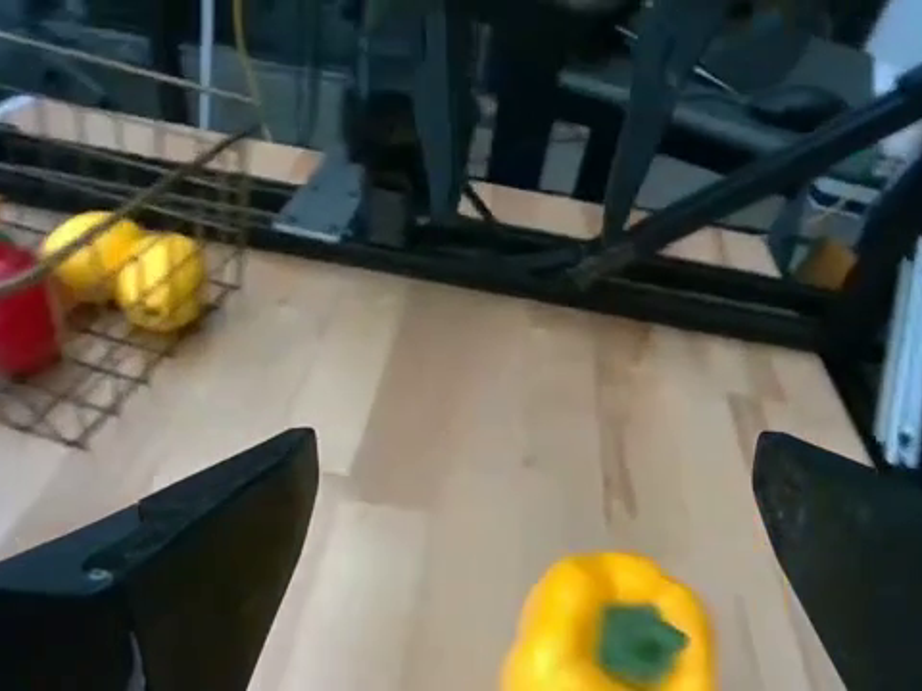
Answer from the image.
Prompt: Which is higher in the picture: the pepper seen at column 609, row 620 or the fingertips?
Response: the fingertips

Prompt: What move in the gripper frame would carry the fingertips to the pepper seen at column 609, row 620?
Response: 1.4 in right, 4.2 in down and 3.0 in forward

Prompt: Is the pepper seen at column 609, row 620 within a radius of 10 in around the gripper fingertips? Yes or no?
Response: yes

